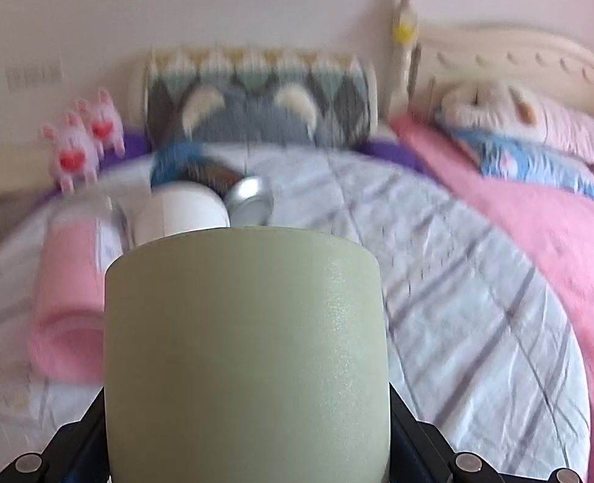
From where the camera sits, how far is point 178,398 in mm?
65

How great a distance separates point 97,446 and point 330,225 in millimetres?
313

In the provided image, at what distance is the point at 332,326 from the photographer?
0.252 ft

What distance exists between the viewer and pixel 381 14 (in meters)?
1.111

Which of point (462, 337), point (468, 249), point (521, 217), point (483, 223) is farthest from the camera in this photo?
point (521, 217)

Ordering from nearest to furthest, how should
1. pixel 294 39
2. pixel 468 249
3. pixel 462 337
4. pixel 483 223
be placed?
1. pixel 462 337
2. pixel 468 249
3. pixel 483 223
4. pixel 294 39

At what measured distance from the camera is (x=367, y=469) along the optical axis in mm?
72

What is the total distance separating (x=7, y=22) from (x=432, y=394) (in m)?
1.657

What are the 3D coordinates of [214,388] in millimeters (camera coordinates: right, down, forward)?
(-15, 27, 65)

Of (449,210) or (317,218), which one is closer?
(317,218)

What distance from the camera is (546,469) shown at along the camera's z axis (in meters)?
0.165

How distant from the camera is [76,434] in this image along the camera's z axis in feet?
0.231

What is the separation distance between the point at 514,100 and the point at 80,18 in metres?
1.489

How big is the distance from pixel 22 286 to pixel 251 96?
884mm

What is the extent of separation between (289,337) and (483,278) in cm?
30.7

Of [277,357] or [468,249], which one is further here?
[468,249]

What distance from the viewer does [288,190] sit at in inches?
16.65

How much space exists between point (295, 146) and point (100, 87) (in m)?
0.787

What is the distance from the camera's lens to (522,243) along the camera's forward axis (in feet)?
2.292

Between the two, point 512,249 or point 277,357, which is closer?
point 277,357

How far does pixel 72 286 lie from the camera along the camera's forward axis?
174 millimetres

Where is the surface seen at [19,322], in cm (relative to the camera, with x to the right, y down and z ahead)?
(-20.2, 5.5, 21.7)

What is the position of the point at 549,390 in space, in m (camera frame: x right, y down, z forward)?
(0.190, 0.099, 0.216)
